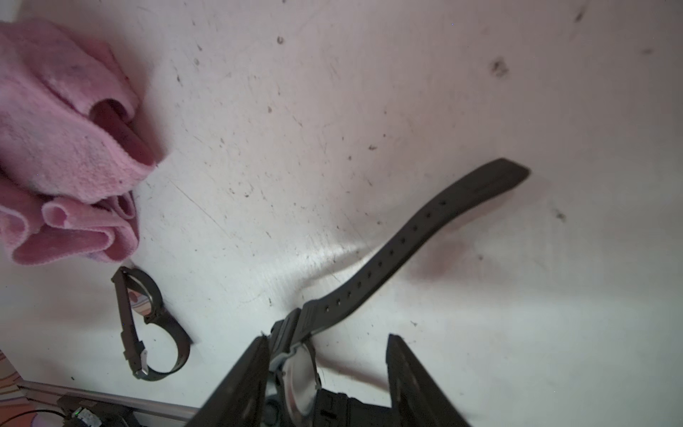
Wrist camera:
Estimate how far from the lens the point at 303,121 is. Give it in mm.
roughly 112 millimeters
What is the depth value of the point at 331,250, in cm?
roughly 13.1 centimeters
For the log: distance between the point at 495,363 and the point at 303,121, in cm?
roughly 14.8 centimeters
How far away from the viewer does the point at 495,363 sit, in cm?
roughly 12.2 centimeters
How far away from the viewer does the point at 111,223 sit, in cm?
roughly 15.8 centimeters
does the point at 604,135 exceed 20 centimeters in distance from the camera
no
